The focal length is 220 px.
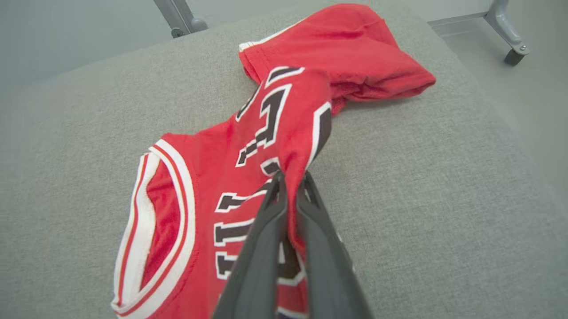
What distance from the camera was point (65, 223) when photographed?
217mm

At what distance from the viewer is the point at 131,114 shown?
0.270 meters

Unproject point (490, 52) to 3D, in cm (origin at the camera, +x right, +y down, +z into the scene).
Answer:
(73.6, -37.6, 73.4)

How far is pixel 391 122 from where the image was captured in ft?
0.734

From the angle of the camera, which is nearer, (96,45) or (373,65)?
(373,65)

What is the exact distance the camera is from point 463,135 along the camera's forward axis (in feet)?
0.693

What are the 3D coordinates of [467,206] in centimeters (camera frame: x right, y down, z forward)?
(16.0, 4.1, 18.4)

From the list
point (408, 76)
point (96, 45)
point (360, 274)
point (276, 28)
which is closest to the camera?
point (360, 274)

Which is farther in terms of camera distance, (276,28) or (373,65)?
(276,28)

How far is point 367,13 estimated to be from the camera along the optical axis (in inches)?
9.60

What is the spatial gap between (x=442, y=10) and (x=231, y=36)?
2.500 ft

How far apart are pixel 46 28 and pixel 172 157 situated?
702 millimetres

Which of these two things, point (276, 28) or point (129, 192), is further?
point (276, 28)

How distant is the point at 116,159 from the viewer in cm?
24.2

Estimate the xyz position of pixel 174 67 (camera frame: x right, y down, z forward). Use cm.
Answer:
(-15.3, -13.0, 30.7)

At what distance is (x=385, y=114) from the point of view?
228 mm

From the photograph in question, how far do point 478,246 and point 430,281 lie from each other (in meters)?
0.051

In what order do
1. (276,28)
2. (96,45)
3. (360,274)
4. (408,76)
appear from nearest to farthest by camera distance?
(360,274) < (408,76) < (276,28) < (96,45)

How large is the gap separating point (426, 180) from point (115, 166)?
31.8 centimetres

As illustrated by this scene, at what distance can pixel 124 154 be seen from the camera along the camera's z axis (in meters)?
0.243

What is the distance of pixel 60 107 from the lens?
30.5cm

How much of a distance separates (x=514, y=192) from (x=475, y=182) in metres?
0.034
